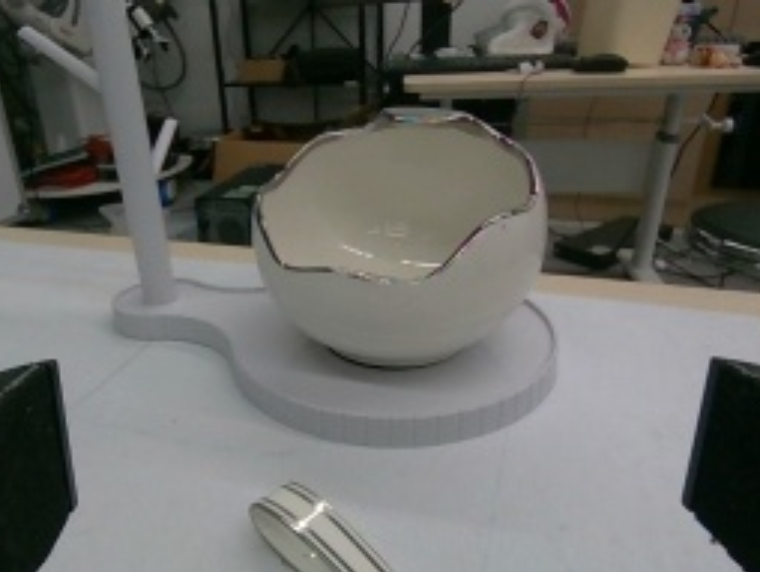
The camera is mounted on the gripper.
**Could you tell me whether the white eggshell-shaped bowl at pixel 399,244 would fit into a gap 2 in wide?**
No.

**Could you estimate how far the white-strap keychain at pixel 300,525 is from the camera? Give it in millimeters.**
In this image, the depth of the white-strap keychain at pixel 300,525 is roughly 217 mm.

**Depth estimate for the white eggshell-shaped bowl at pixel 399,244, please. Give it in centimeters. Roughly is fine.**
Along the camera's viewing axis, the white eggshell-shaped bowl at pixel 399,244 is 35 cm out.

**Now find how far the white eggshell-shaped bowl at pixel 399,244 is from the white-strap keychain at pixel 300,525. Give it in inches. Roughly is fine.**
distance from the white-strap keychain at pixel 300,525 to the white eggshell-shaped bowl at pixel 399,244 is roughly 7 in

